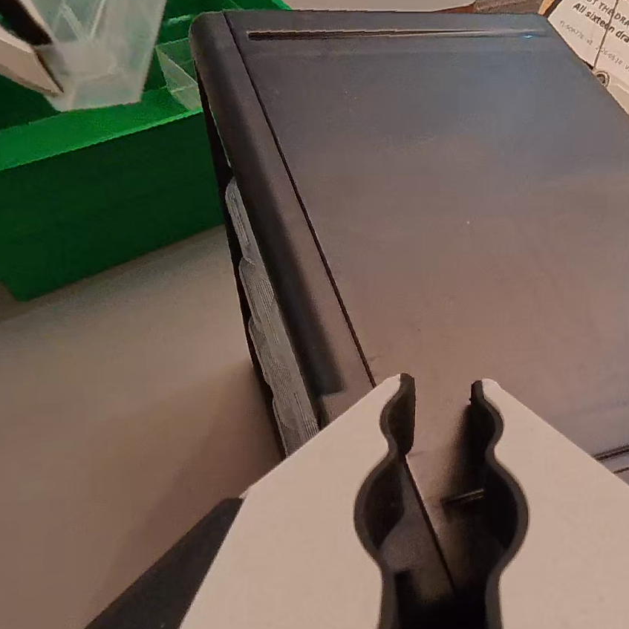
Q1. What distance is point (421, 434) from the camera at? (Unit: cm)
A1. 14.3 cm

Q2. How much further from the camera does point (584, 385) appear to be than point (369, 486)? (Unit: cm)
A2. 5.8 cm

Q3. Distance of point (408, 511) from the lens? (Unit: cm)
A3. 12.9 cm

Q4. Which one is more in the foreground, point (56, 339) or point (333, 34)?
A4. Point (333, 34)

